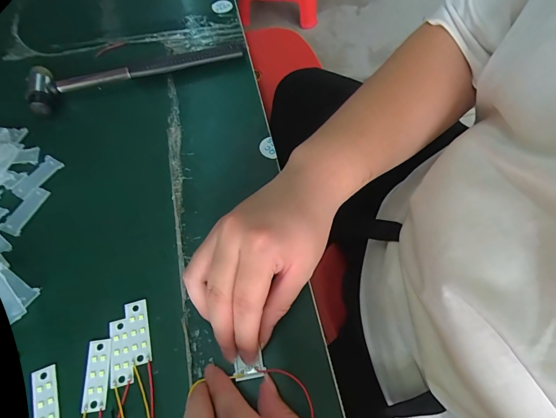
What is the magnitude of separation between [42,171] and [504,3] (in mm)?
427

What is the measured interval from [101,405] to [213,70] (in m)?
0.341

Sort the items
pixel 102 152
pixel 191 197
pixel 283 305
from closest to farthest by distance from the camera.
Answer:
pixel 283 305 → pixel 191 197 → pixel 102 152

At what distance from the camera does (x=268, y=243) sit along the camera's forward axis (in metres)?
0.207

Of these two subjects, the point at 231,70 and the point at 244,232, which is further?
the point at 231,70

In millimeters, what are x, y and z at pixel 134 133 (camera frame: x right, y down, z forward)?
(-184, -96, 423)

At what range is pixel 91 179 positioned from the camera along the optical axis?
43.0cm

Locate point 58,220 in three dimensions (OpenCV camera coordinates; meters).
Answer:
(-0.281, 0.015, 0.423)

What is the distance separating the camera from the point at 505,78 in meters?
0.221

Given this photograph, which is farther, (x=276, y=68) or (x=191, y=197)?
(x=276, y=68)

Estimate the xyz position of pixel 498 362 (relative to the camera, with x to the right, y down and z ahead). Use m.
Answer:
(0.132, 0.092, 0.198)

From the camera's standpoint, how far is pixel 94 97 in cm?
37.6

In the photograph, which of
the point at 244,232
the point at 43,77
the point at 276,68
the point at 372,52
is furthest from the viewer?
the point at 372,52

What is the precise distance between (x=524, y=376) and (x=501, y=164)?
0.418 ft

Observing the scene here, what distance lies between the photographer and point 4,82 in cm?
33.4

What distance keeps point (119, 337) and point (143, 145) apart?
270 millimetres

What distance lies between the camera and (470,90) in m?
0.316

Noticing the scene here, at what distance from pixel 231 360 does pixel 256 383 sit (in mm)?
23

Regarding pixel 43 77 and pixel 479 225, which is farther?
pixel 43 77

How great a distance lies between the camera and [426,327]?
0.246 metres

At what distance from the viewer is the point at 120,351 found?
243mm

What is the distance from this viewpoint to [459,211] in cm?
23.5

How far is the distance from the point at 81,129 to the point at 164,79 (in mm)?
119
